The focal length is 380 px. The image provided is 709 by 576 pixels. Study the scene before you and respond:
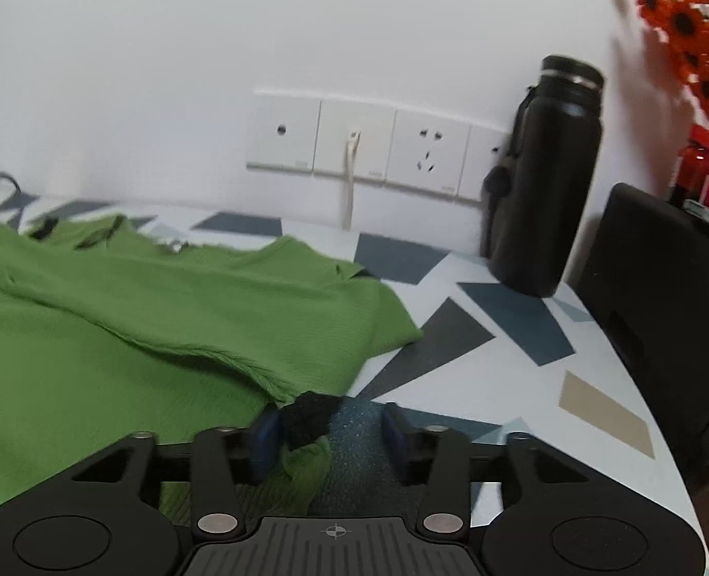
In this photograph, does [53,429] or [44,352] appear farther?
[44,352]

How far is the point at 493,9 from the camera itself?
13.28 inches

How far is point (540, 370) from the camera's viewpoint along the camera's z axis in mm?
257

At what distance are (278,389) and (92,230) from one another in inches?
12.65

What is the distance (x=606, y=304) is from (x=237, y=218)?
436mm

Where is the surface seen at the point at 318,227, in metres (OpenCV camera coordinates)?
(-0.043, -0.073, 0.454)

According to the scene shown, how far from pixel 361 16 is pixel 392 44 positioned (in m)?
0.05

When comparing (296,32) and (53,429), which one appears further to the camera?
(296,32)

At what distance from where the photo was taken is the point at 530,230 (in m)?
0.35

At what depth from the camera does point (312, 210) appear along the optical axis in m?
0.47

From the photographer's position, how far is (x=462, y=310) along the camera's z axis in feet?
1.04

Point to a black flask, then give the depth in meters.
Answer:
[549, 189], 0.330 meters

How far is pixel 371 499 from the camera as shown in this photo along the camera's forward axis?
0.15 m

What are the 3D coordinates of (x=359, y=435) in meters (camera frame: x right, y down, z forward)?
(0.003, 0.074, 0.184)

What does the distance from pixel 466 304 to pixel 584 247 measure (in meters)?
0.24

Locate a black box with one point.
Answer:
(672, 291)

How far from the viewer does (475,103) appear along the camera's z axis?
391 mm

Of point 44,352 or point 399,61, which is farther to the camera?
point 399,61

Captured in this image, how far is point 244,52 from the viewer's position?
390mm

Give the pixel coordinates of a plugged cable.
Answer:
(349, 168)
